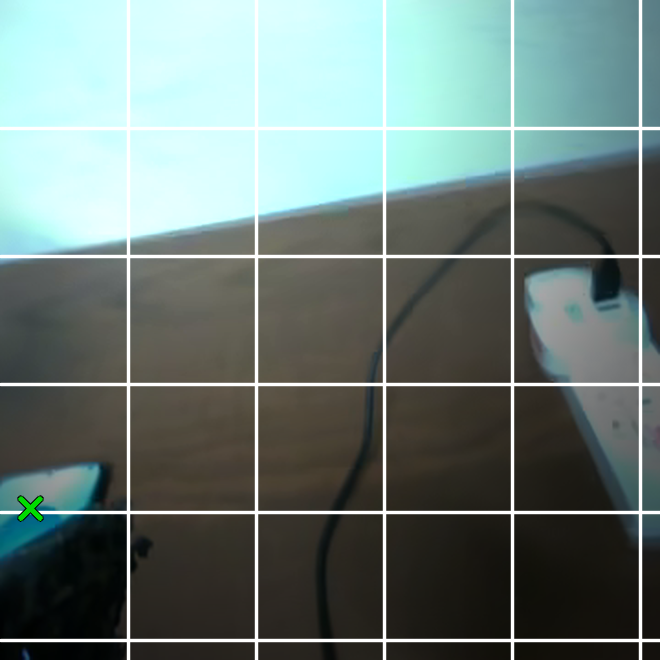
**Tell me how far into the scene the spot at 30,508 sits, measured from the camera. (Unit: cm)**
36.7 cm

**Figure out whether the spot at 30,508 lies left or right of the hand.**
left

